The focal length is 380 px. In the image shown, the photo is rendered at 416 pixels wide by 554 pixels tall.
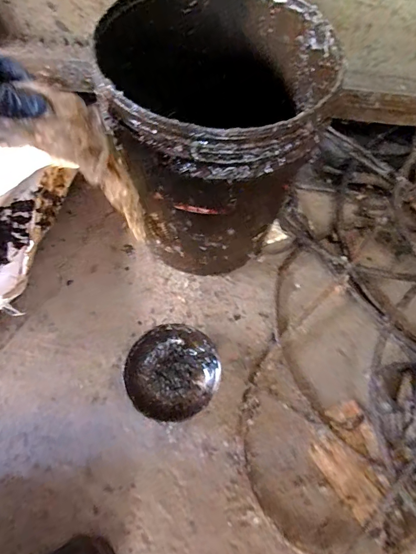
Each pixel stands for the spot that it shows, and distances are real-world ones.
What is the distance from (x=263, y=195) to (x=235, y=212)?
0.045 meters

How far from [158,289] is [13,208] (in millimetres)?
351

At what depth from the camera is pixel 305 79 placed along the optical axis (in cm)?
53.5

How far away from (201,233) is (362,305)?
347 millimetres

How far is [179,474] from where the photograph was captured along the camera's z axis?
0.582 metres

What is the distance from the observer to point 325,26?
46.8 centimetres

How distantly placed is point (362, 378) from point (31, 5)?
0.895 m

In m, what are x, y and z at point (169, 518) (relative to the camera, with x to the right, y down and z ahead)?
(-0.054, 0.338, 0.558)

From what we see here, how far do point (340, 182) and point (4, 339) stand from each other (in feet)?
2.429

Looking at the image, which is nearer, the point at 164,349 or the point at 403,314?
the point at 164,349

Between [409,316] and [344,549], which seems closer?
[344,549]

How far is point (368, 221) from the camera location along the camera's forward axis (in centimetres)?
80.3

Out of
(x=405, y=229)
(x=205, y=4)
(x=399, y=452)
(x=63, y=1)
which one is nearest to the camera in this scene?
(x=205, y=4)

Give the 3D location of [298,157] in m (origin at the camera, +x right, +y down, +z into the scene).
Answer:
(0.107, -0.143, 0.446)

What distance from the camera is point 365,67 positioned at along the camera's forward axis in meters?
0.736

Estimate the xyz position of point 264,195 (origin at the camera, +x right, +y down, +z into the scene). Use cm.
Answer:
(7.4, -10.9, 49.7)

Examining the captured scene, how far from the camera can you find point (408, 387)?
25.21 inches

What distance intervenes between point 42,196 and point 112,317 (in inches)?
10.47

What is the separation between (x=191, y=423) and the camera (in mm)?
612

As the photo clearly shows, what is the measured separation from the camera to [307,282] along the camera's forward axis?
73.1cm

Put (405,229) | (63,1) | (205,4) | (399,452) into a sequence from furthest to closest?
1. (405,229)
2. (63,1)
3. (399,452)
4. (205,4)

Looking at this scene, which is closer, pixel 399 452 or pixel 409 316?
pixel 399 452

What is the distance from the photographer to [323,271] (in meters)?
0.738
